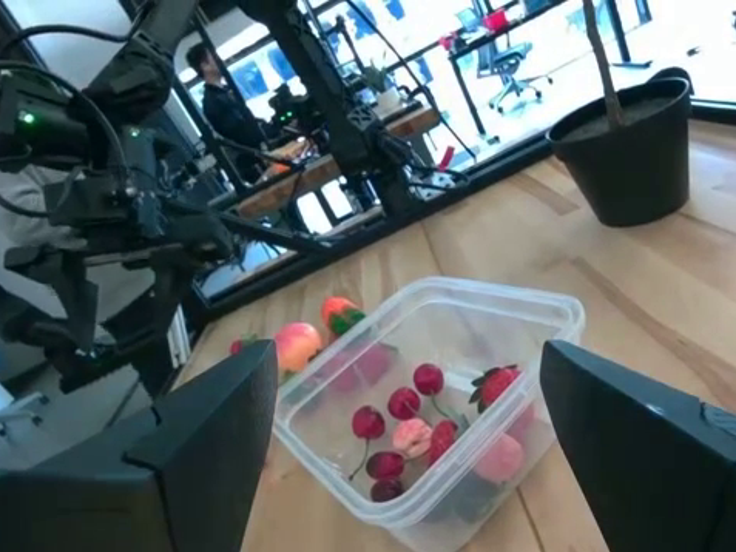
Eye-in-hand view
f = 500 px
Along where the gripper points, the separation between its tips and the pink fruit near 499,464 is 11.7cm.
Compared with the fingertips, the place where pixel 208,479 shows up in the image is lower.
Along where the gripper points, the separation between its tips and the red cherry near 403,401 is 21.5cm.
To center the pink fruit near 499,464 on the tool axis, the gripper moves 5.4cm right and 12.9cm down.
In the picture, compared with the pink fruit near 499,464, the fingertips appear higher.
